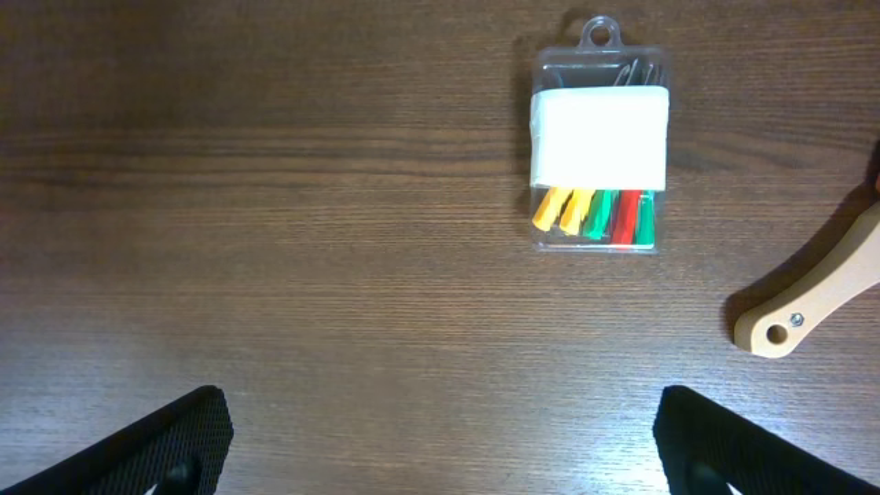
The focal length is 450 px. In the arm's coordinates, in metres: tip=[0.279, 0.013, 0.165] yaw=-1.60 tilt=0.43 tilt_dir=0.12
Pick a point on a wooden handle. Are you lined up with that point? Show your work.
Wooden handle: pixel (780, 322)
Where the gripper would land: (457, 302)
Gap right in the picture: about 0.176 m
Gap up in the picture: about -0.007 m
Picture right, in the arm's axes = (cos(yaw), sin(yaw)) = (cos(-1.60), sin(-1.60)) = (-0.029, -1.000)
Picture up, in the arm's axes = (-sin(yaw), cos(yaw)) = (1.000, -0.029)
Move = gap right * picture right + gap up * picture up = 0.176 * (-0.029, -1.000) + (-0.007) * (1.000, -0.029) = (-0.012, -0.176) m
Goal = tip + move = (0.279, 0.013) + (-0.012, -0.176) = (0.267, -0.163) m
Distance to move = sqrt((-0.012)^2 + (-0.176)^2) = 0.176 m
Lined up (within 0.02 m)? 0.176 >= 0.02, so no
